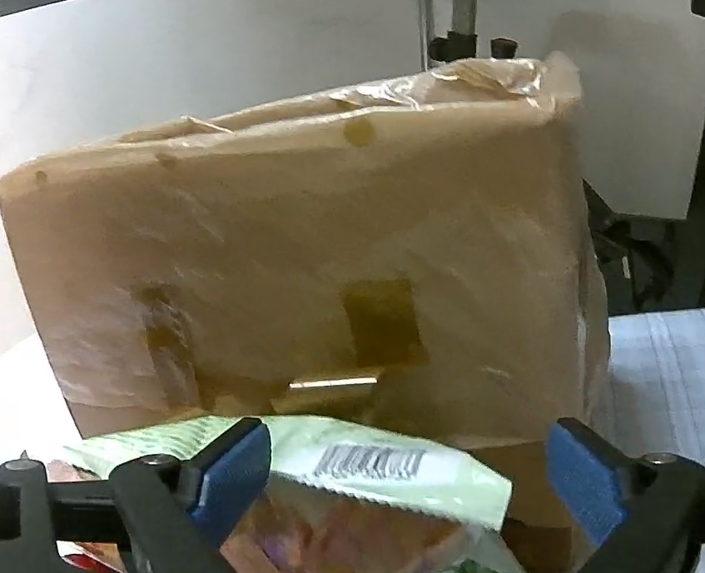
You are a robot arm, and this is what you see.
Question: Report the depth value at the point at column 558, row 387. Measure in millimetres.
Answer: 220 millimetres

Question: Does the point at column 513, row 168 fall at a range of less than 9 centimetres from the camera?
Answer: no

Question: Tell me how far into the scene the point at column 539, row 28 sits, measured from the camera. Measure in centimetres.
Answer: 129.4 centimetres

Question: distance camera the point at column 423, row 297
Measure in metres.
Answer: 0.224 metres

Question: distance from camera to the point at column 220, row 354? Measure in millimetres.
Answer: 273 millimetres

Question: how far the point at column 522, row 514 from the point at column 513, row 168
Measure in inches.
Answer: 5.9 inches

